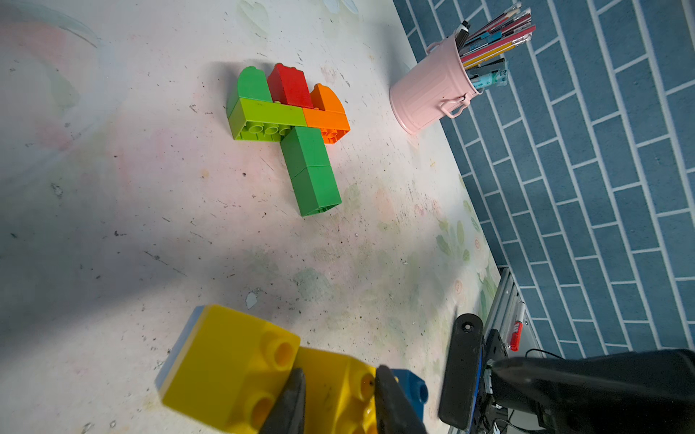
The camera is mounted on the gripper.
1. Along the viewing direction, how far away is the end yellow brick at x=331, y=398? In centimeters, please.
approx. 8 centimeters
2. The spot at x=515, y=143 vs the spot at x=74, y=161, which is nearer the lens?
the spot at x=74, y=161
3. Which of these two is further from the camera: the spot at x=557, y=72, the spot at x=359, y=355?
the spot at x=557, y=72
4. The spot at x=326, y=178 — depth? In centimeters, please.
approx. 25 centimeters
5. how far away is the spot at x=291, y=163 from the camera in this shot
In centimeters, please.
approx. 25 centimeters
